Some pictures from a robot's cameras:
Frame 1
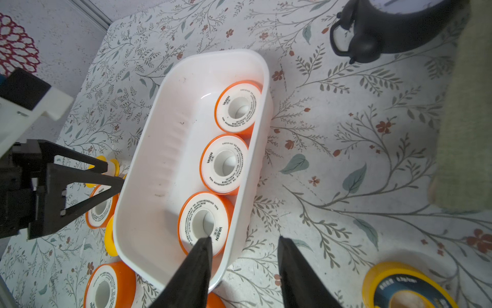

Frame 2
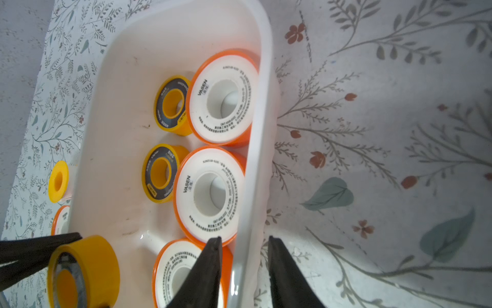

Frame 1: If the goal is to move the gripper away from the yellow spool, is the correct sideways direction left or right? left
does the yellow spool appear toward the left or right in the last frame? left
